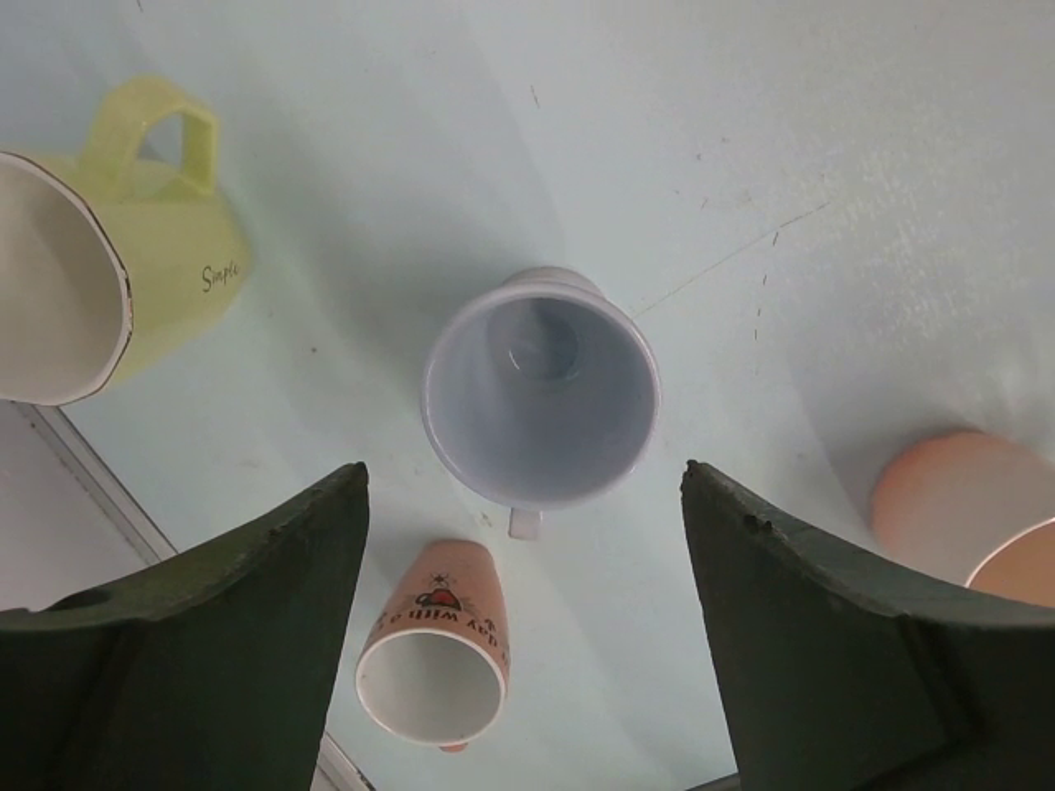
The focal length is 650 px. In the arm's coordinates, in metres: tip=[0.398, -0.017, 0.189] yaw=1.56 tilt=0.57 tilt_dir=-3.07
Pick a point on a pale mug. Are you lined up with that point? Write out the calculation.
Pale mug: pixel (541, 388)
Where the gripper would land: (544, 327)
Offset right in the image ≈ -0.002 m
Offset up in the image ≈ -0.028 m
Image right, in the arm's axes = (cos(yaw), sin(yaw)) = (cos(1.56), sin(1.56)) = (0.011, 1.000)
Image up, in the arm's axes = (-sin(yaw), cos(yaw)) = (-1.000, 0.011)
Move = offset right * image right + offset up * image up = -0.002 * (0.011, 1.000) + (-0.028) * (-1.000, 0.011) = (0.028, -0.002) m
Target = tip + move = (0.398, -0.017) + (0.028, -0.002) = (0.426, -0.019) m
Length of the move = sqrt(0.028^2 + (-0.002)^2) = 0.028 m
Lined up (within 0.02 m)? 0.028 >= 0.02, so no
